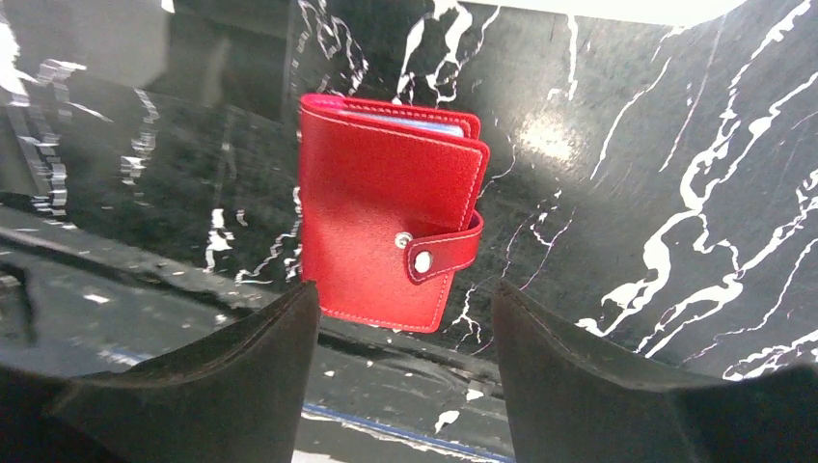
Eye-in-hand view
Ignoring sideways offset, the card holder at (x=393, y=159) is ahead of the fingertips along the tool axis by 50 millimetres.
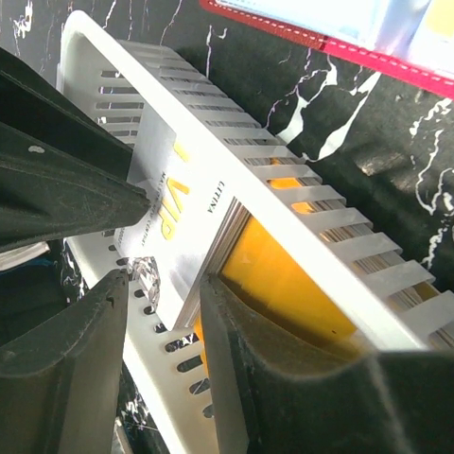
Ignoring sideways offset, the white slotted basket at (x=122, y=61) is ahead of the fingertips along the tool axis by 37 millimetres.
